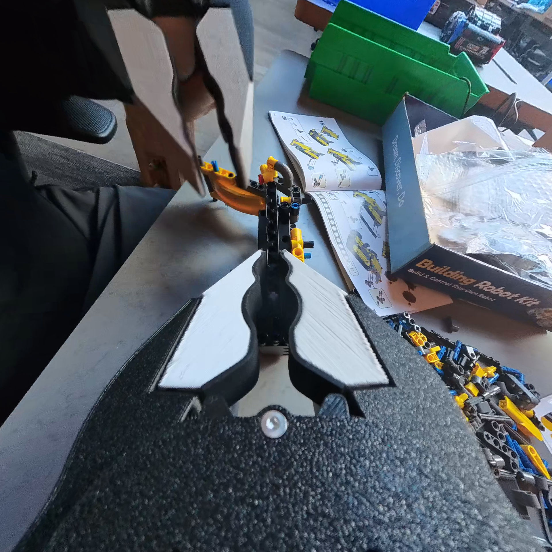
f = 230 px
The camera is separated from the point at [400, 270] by 245 mm.
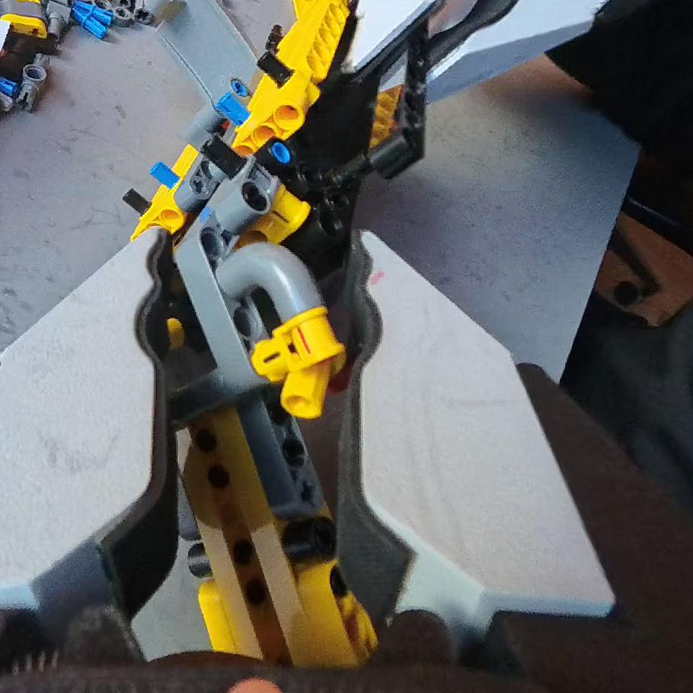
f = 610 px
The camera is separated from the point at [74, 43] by 206 mm.
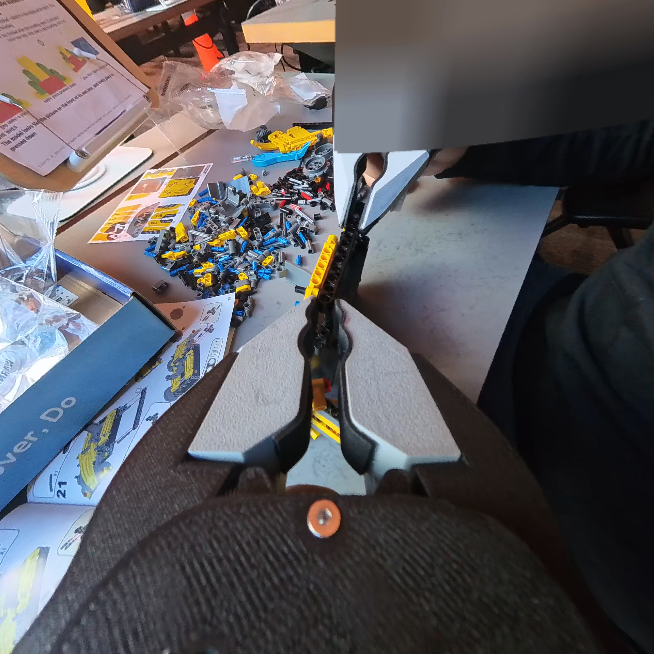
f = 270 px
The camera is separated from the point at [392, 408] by 75 mm.
